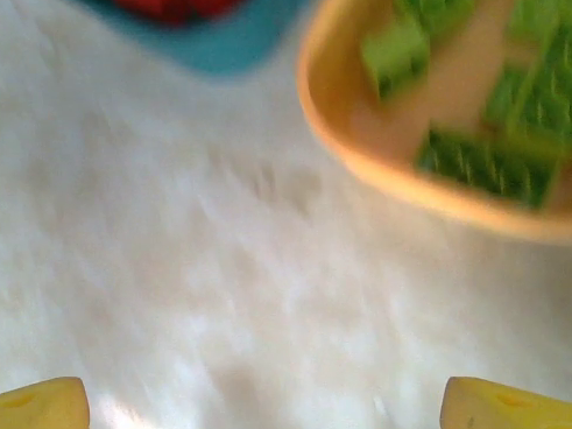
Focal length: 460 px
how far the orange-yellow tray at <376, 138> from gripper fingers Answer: 197 millimeters from the fingertips.
